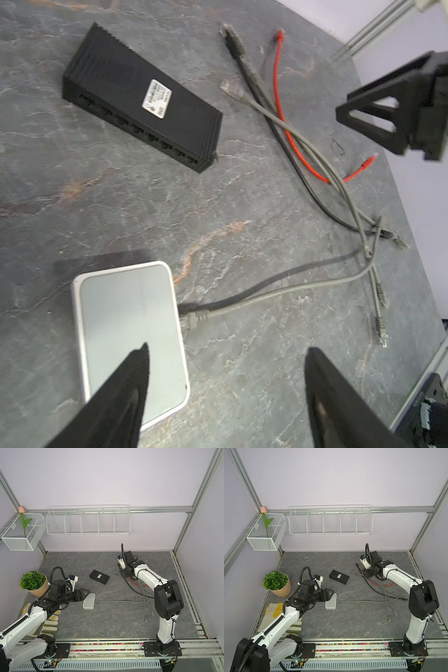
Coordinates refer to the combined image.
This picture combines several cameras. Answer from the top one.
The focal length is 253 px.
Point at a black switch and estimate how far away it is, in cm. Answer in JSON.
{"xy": [111, 77], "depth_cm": 21.8}
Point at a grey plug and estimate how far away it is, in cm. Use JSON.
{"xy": [193, 318], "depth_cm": 21.9}
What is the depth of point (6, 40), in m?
0.203
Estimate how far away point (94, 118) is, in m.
0.227
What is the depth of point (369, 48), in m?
0.689
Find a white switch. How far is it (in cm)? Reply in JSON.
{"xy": [127, 329], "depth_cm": 17.9}
